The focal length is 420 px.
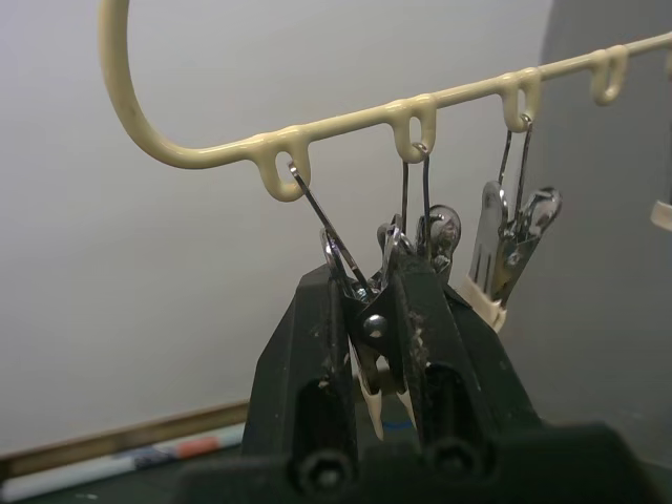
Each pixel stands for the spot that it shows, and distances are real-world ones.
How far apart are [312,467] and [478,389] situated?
2.8 cm

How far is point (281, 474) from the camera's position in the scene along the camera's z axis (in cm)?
5.1

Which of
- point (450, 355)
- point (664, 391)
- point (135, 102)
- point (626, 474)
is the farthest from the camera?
point (664, 391)

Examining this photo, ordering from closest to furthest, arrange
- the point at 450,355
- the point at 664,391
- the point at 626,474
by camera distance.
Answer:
the point at 626,474 < the point at 450,355 < the point at 664,391

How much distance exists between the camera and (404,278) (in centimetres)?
8.5

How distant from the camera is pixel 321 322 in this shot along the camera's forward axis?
7.7 cm

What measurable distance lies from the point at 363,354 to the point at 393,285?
0.057 feet

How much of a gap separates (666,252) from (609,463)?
0.819 meters

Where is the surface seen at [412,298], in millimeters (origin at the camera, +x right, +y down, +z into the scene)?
(14, 8, 78)

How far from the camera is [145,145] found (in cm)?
9.3

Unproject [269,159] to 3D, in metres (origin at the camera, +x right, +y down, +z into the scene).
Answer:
(-0.017, -0.024, 0.101)

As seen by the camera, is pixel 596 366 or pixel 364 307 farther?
pixel 596 366

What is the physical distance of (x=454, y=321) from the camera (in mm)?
72

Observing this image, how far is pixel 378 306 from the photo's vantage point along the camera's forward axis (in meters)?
0.091

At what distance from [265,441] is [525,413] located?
1.58 inches

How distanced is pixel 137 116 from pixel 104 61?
0.013 meters

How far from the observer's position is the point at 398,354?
0.090 m

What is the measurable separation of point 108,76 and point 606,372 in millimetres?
968

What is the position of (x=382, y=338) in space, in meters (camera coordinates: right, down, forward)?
(0.010, 0.018, 0.090)

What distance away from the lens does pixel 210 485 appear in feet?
0.163

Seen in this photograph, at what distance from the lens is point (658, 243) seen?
0.684 m

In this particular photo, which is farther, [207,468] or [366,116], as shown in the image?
[366,116]
